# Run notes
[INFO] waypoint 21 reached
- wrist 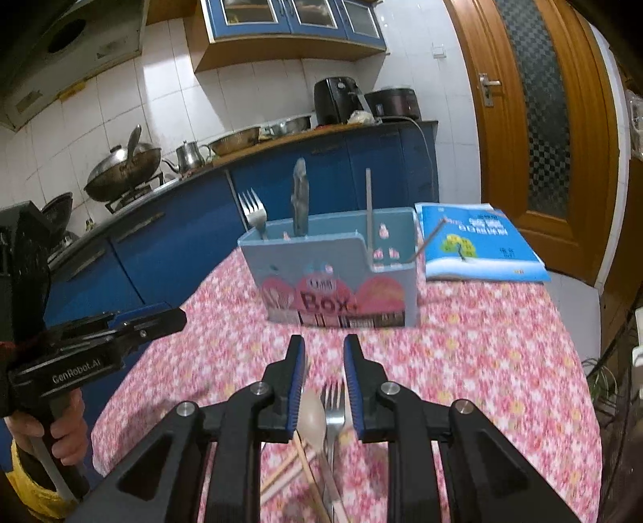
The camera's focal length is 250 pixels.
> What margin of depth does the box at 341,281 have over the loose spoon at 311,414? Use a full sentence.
From the viewpoint, the box at 341,281 is farther than the loose spoon at 311,414 by approximately 2.3 in.
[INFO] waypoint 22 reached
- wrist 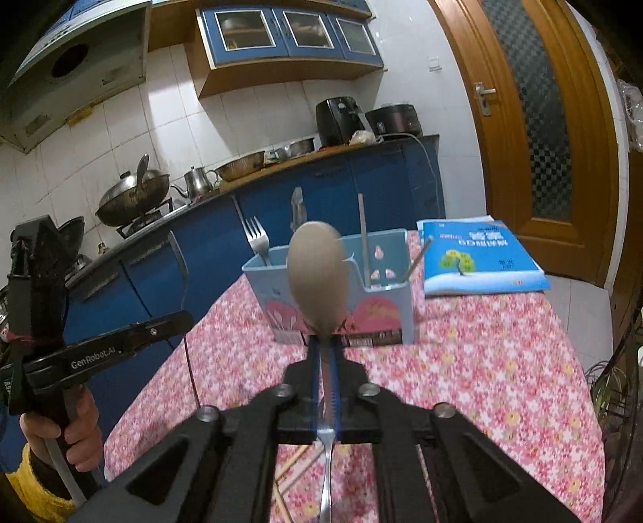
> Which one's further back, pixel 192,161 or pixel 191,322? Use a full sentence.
Comparing pixel 192,161 with pixel 191,322, the object at greater depth is pixel 192,161.
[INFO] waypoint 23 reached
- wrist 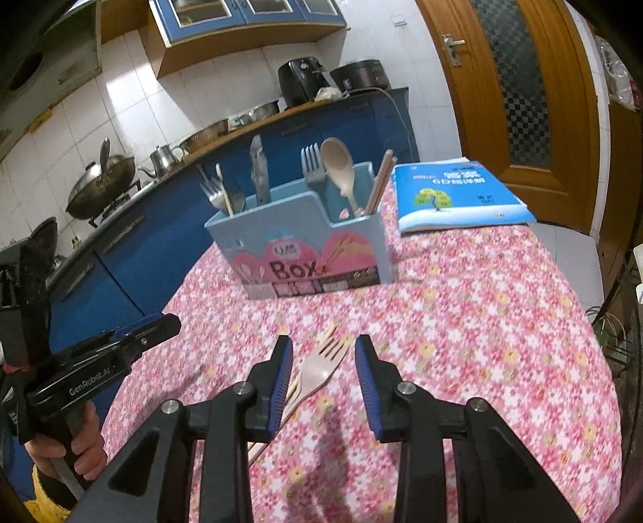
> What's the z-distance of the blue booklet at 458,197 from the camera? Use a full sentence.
The blue booklet at 458,197 appears at a camera distance of 12.5 in.
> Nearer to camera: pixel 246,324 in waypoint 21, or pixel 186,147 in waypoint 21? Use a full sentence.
Comparing pixel 246,324 in waypoint 21 and pixel 186,147 in waypoint 21, the smaller distance from the camera belongs to pixel 246,324 in waypoint 21.
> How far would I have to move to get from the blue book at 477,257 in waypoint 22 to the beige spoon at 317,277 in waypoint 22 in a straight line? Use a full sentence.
Between the blue book at 477,257 in waypoint 22 and the beige spoon at 317,277 in waypoint 22, the distance is 13.9 in.
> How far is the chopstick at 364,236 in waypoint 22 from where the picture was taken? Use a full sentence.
Looking through the camera, the chopstick at 364,236 in waypoint 22 is about 10.8 in away.
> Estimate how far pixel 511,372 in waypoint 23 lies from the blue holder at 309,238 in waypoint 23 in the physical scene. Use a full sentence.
The real-world distance between the blue holder at 309,238 in waypoint 23 and pixel 511,372 in waypoint 23 is approximately 8.2 in.
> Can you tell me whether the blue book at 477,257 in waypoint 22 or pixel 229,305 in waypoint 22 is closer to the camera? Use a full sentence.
Measured from the camera, the closer of the blue book at 477,257 in waypoint 22 and pixel 229,305 in waypoint 22 is the blue book at 477,257 in waypoint 22.
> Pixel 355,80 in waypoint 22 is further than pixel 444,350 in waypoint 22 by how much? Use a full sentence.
The additional distance from the camera to pixel 355,80 in waypoint 22, beyond pixel 444,350 in waypoint 22, is 44.0 in.
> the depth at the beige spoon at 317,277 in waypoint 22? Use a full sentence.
The distance between the lens and the beige spoon at 317,277 in waypoint 22 is 4.0 in.
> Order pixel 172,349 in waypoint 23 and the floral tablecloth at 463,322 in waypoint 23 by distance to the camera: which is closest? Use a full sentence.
From the camera's viewpoint, the closer of pixel 172,349 in waypoint 23 and the floral tablecloth at 463,322 in waypoint 23 is the floral tablecloth at 463,322 in waypoint 23.
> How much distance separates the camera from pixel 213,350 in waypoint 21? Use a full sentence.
From where the picture was taken, pixel 213,350 in waypoint 21 is about 11.3 in away.
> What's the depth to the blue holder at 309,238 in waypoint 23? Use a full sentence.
In camera coordinates, the blue holder at 309,238 in waypoint 23 has a depth of 9.1 in.
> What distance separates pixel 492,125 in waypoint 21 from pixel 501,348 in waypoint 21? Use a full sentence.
The direct distance between pixel 492,125 in waypoint 21 and pixel 501,348 in waypoint 21 works out to 49.0 in.
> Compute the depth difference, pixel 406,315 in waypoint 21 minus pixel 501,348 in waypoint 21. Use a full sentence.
From the camera, pixel 406,315 in waypoint 21 is more distant than pixel 501,348 in waypoint 21 by 2.4 in.
